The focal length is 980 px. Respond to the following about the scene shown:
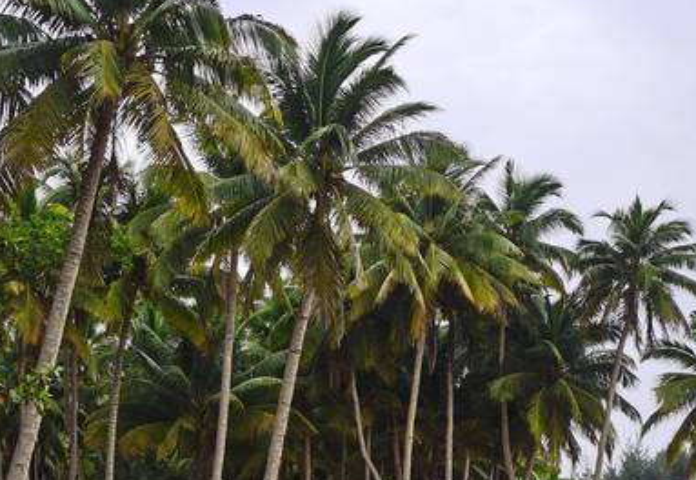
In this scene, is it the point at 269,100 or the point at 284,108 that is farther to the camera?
the point at 284,108

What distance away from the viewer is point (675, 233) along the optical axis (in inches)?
1149

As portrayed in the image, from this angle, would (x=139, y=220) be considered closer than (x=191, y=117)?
No

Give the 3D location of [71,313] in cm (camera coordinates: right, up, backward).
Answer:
(-642, -171, -2232)

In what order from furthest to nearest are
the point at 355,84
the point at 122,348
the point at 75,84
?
the point at 122,348 > the point at 355,84 > the point at 75,84

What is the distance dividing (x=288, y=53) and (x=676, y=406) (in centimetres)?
1765

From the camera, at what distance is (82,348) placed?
22.7 meters

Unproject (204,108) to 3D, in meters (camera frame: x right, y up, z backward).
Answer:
(-2.16, 1.97, -14.70)

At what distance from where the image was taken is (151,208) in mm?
23011

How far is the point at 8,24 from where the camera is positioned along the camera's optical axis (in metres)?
14.4

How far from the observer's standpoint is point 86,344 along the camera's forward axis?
2333 cm

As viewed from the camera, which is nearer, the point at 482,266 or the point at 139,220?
the point at 139,220

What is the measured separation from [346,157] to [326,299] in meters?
2.73

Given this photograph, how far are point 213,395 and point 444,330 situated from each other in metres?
9.48

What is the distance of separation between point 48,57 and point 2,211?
268cm

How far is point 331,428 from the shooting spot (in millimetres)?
31618

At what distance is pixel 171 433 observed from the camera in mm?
25216

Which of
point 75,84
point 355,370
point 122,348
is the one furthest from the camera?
point 355,370

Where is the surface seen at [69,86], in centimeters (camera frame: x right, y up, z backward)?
(-404, 222, -1414)

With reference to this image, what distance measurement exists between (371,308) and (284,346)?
187 inches

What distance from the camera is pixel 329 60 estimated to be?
19149 mm

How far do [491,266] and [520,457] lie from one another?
36.0 feet

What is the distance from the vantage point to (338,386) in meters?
28.8
